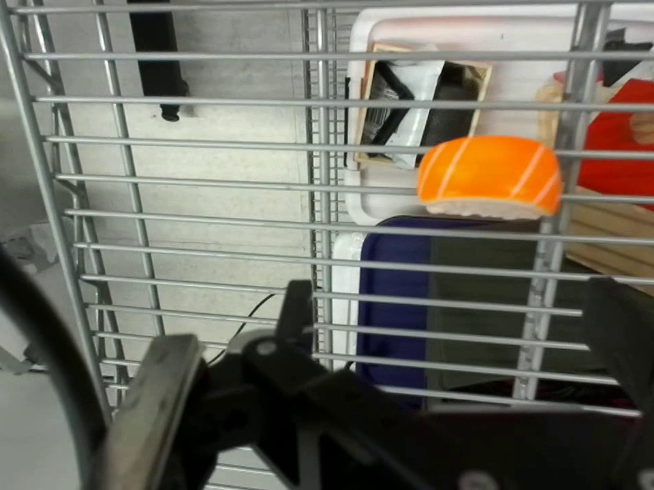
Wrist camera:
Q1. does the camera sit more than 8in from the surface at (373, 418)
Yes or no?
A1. No.

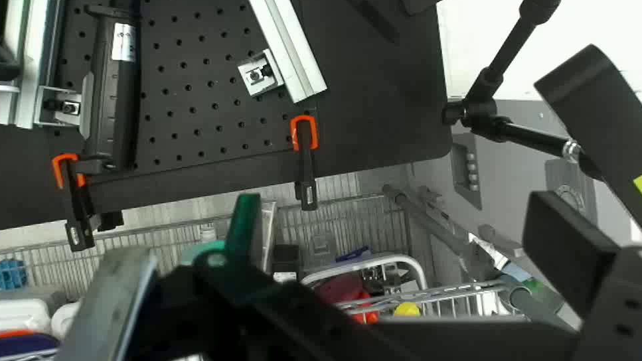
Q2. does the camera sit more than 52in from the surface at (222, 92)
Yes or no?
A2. No.

